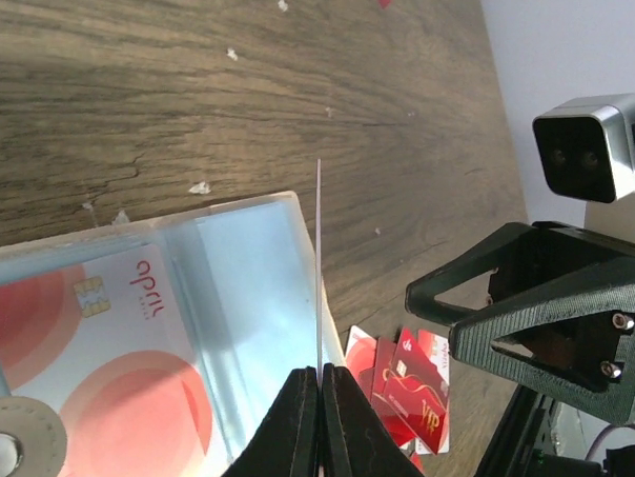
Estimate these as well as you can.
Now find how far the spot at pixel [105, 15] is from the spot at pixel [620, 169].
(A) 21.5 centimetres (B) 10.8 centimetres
A

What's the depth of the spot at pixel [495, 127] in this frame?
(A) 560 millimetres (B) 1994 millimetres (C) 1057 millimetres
A

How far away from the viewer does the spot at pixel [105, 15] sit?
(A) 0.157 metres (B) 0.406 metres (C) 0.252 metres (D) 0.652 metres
A

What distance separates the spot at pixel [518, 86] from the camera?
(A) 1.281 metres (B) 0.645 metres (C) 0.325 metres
B

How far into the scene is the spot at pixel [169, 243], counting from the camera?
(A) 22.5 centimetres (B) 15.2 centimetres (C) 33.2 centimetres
B

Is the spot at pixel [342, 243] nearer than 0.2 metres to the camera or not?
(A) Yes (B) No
B

